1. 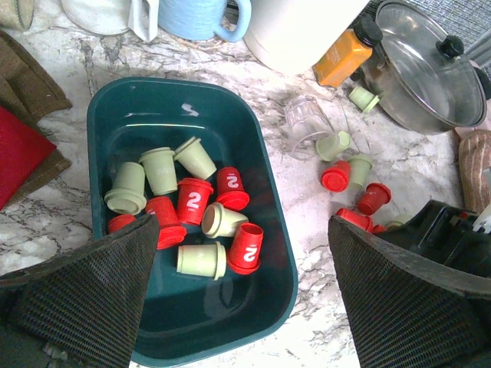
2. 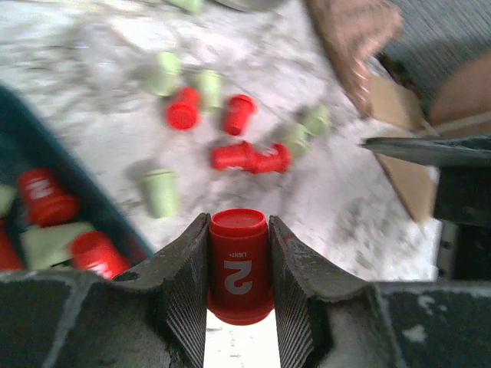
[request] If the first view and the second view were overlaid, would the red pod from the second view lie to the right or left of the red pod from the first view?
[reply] left
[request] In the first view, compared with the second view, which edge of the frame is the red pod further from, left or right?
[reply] left
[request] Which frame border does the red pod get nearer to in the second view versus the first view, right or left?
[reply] left
